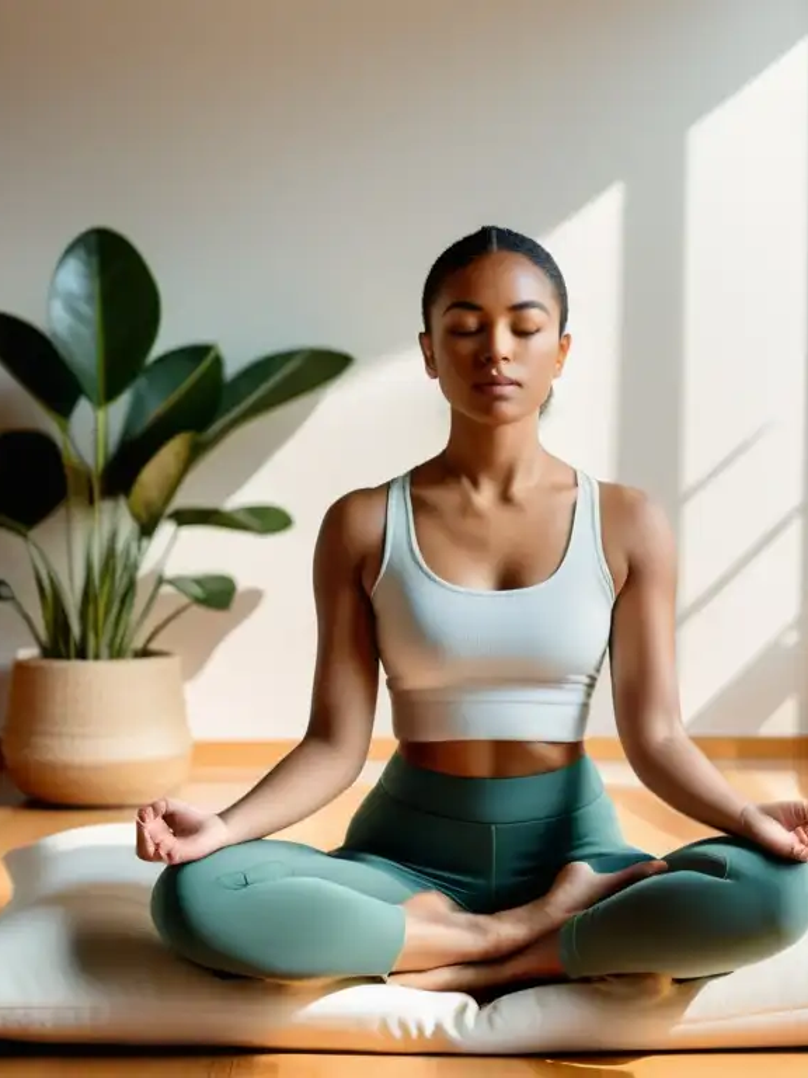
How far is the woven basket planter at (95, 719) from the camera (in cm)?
319.1
